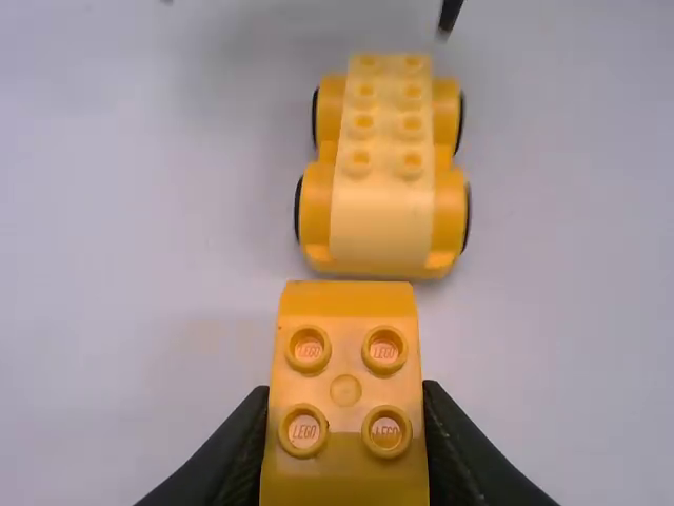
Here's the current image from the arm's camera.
<question>Find the depth of the orange-yellow curved block near [345, 383]. A rough figure will do. Spell it out.</question>
<answer>Eight centimetres.</answer>
<question>Find the depth of the spot at [402, 446]. A rough figure will do. Spell it out.</question>
<answer>Eight centimetres.</answer>
<question>Find the depth of the spot at [382, 128]. A rough figure will do. Spell it out.</question>
<answer>Fourteen centimetres.</answer>
<question>Find the depth of the spot at [202, 55]. A rough figure will do. Spell it out.</question>
<answer>Twenty-two centimetres.</answer>
<question>Find the depth of the spot at [37, 487]. A rough figure will do. Spell it out.</question>
<answer>Thirteen centimetres.</answer>
<question>Find the depth of the spot at [455, 159]. A rough figure will do. Spell it out.</question>
<answer>Eighteen centimetres.</answer>
<question>what is distance of the spot at [95, 314] to the camera
A rough figure will do. Spell it out.</question>
<answer>Fifteen centimetres.</answer>
<question>Can you estimate how far the spot at [382, 128] is from the orange-yellow curved block near [345, 383]? A rough figure will do. Spell it out.</question>
<answer>Nine centimetres.</answer>
